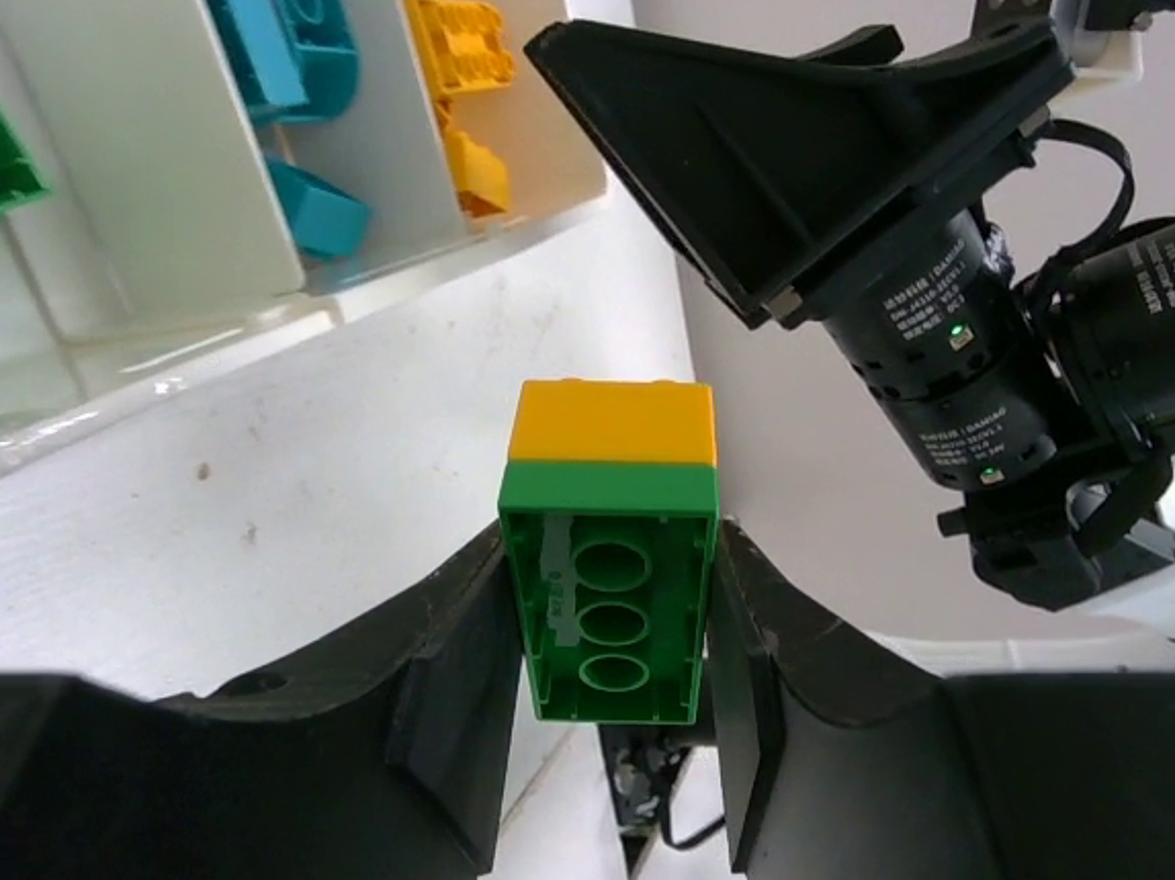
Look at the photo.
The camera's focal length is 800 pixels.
Query: Give the true size of the yellow brick located at [570, 420] along its longest axis. Roughly is fine. Tell me briefly.
Result: 3 centimeters, roughly.
Query: In this picture, how far from the camera is the yellow brick located at [570, 420]? Roughly is fine. Answer in a sentence.
Result: I'd say 13 centimeters.
Query: Estimate, in the real 3D scene, the distance from the yellow brick located at [570, 420] to the green brick located at [606, 539]. Roughly is fine. Tell me briefly.
Result: ~2 centimeters
